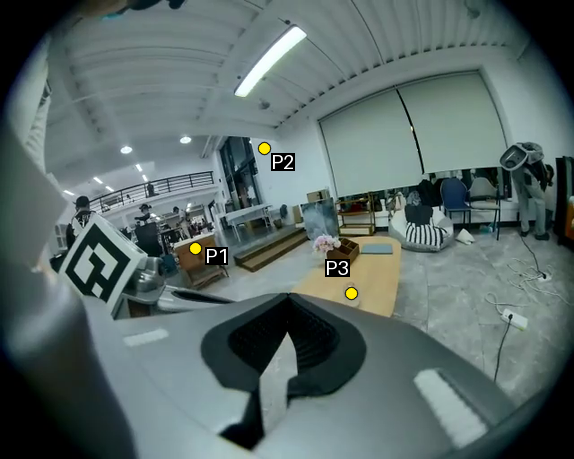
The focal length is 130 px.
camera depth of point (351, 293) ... 48 cm
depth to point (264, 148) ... 357 cm
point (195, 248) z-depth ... 169 cm
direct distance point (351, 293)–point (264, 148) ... 414 cm
